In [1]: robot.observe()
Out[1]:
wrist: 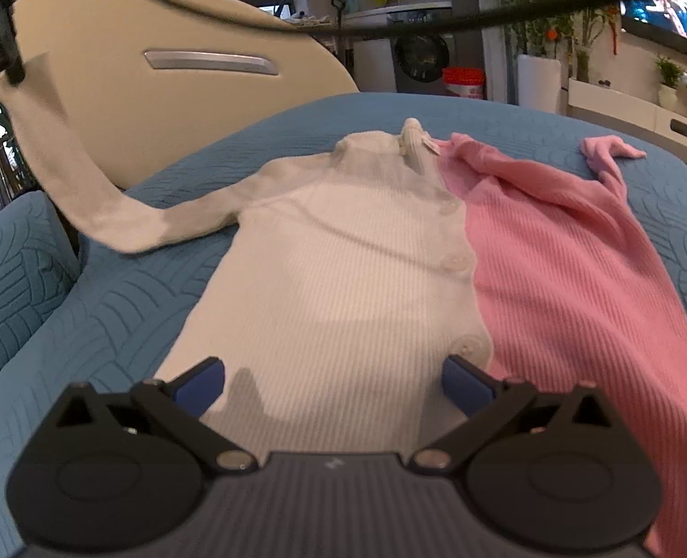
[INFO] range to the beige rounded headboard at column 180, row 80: 26.2 in
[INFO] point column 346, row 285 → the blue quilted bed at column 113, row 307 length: 8.4 in
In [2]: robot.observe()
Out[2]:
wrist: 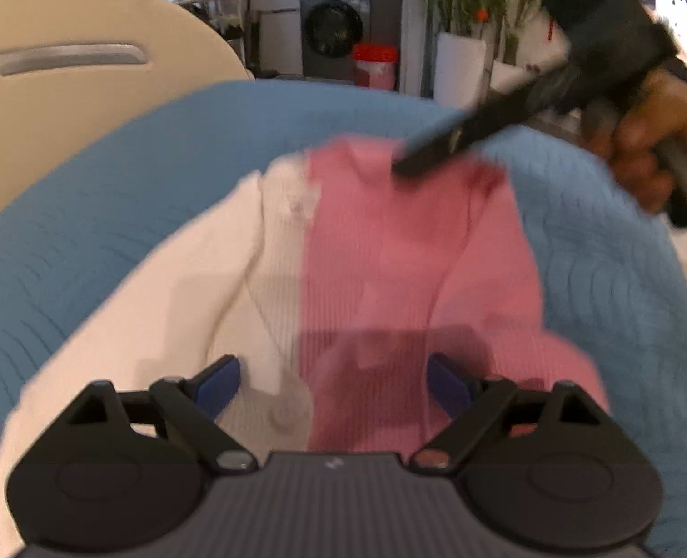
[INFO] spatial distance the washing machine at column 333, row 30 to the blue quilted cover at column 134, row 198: 94.6 in
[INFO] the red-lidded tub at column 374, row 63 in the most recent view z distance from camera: 71.5 in
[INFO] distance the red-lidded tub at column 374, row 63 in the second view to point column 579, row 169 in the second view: 73.0 in
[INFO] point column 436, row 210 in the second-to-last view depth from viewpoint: 10.4 in
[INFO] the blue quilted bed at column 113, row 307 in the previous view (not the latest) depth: 9.9 in
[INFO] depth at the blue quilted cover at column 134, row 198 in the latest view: 11.9 in
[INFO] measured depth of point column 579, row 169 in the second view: 15.9 in
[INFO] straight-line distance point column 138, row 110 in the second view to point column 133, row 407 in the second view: 32.5 in
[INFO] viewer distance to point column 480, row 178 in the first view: 12.1 in
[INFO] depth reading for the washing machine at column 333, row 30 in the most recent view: 77.4 in
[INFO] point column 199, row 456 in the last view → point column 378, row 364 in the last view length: 4.5 in
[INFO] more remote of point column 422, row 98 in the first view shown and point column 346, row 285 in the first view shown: point column 422, row 98 in the first view shown
